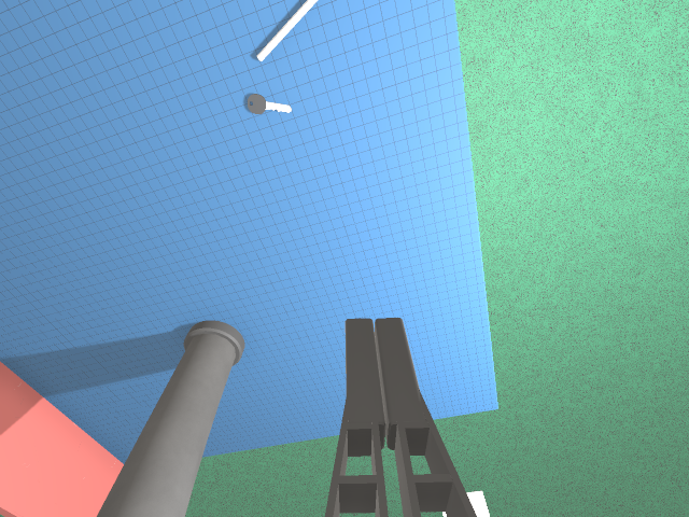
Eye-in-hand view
Q1. What planar move lines the claw up with the key, no forward motion, in inches? No need to be exact.
A1. left: 4 in, up: 2 in

Q2. Work out how much the end effector should move sideways and vertically to point at the driver bit. Use inches. No need to be exact.
A2. left: 3 in, up: 5 in

Q3. Tell me whether the surface at (x=142, y=17) or the surface at (x=290, y=107) is closer to the end effector's fingertips.
A3. the surface at (x=290, y=107)

Q4. sideways offset the surface at (x=457, y=256) vs gripper
Use inches. No need to be exact.
A4. right: 6 in

